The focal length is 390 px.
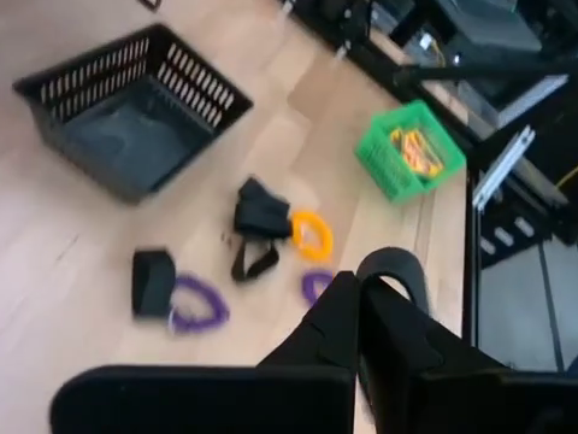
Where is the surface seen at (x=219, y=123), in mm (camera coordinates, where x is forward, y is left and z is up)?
(417, 72, 98)

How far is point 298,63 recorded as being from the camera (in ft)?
1.952

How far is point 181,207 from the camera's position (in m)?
0.362

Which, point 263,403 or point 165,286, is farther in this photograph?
point 165,286

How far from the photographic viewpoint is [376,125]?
0.504 metres

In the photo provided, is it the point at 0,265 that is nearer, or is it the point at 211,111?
the point at 0,265

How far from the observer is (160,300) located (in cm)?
29.3

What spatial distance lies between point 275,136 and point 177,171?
6.90 inches

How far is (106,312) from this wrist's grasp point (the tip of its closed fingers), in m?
0.236

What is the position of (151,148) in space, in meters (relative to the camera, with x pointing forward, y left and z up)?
(0.378, 0.130, 0.064)

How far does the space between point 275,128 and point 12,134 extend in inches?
10.43

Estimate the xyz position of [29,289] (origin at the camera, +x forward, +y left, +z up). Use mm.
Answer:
(270, 173, -49)

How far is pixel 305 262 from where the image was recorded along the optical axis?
0.400 metres

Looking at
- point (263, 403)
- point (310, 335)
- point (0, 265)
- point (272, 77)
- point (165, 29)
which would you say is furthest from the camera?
point (272, 77)

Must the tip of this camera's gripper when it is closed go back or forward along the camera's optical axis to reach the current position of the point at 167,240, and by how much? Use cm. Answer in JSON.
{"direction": "forward", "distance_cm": 23.1}

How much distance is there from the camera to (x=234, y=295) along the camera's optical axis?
0.343 meters

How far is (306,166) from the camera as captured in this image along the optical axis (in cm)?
48.0

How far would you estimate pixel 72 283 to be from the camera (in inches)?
11.24

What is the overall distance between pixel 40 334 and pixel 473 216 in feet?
1.998

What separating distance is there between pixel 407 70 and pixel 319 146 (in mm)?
280

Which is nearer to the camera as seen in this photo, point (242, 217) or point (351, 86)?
point (242, 217)

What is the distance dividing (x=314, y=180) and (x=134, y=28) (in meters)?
0.264

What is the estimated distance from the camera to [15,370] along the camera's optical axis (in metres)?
0.244

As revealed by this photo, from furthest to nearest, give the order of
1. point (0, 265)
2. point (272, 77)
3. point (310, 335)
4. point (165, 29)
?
point (272, 77) > point (165, 29) > point (0, 265) > point (310, 335)

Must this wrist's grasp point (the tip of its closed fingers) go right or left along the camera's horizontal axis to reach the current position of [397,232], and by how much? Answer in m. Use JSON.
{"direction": "right", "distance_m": 0.127}

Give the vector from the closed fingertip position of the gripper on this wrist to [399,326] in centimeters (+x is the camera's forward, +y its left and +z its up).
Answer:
(-3.6, -0.3, 0.0)

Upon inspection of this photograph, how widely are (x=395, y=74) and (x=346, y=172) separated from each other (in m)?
0.283
